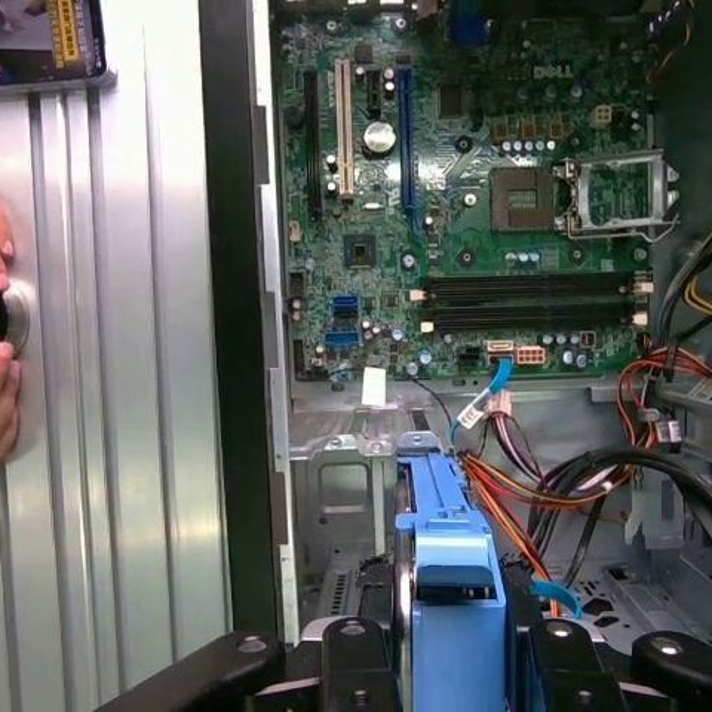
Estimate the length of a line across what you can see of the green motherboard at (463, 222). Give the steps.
Physical size ≈ 22.0 cm
Opposite edges: (461, 47), (465, 375)
Size in the image = √((465 - 461)² + (375 - 47)²) = 328 px
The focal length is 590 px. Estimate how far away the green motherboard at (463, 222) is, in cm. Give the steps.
Distance = focal length · physical size / size in the image = 590 · 22.0 / 328 = 39.6 cm
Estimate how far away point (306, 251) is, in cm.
39.7
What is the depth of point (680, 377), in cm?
37.4
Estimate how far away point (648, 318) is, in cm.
40.4
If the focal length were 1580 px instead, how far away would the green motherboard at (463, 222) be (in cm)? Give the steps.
Distance = focal length · physical size / size in the image = 1580 · 22.0 / 328 = 106.0 cm
